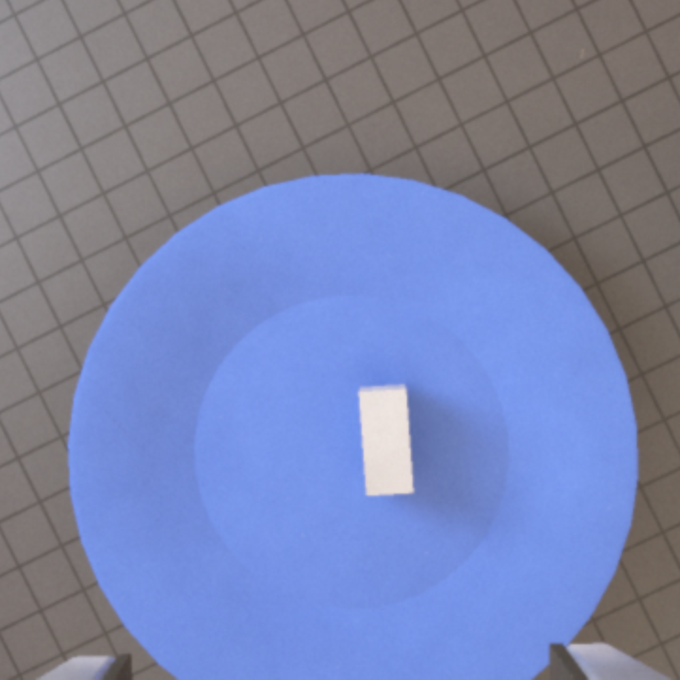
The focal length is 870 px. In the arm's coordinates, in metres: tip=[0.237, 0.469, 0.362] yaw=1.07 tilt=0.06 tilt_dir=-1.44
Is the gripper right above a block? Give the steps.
Block: pixel (385, 439)
Where the gripper would land: (365, 415)
Offset right in the picture ≈ 0.009 m
Offset up in the picture ≈ -0.011 m
Picture right, in the arm's axes = (cos(yaw), sin(yaw)) = (cos(1.07), sin(1.07)) = (0.480, 0.877)
Picture up, in the arm's axes = (-sin(yaw), cos(yaw)) = (-0.877, 0.480)
Move = offset right × picture right + offset up × picture up = 0.009 × (0.480, 0.877) + (-0.011) × (-0.877, 0.480) = (0.014, 0.003) m
Target = tip + move = (0.237, 0.469) + (0.014, 0.003) = (0.251, 0.472) m
Length of the move = √(0.014² + 0.003²) = 0.014 m
Lined up (within 0.02 m)? 0.014 < 0.02, so yes
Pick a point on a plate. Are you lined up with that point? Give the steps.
Plate: pixel (272, 445)
Where the gripper would land: (365, 415)
Offset right in the picture ≈ -0.045 m
Offset up in the picture ≈ -0.017 m
Picture right, in the arm's axes = (cos(yaw), sin(yaw)) = (cos(1.07), sin(1.07)) = (0.480, 0.877)
Picture up, in the arm's axes = (-sin(yaw), cos(yaw)) = (-0.877, 0.480)
Move = offset right × picture right + offset up × picture up = -0.045 × (0.480, 0.877) + (-0.017) × (-0.877, 0.480) = (-0.007, -0.048) m
Target = tip + move = (0.237, 0.469) + (-0.007, -0.048) = (0.230, 0.421) m
Length of the move = √((-0.007)² + (-0.048)²) = 0.049 m
Lined up (within 0.02 m)? 0.049 ≥ 0.02, so no
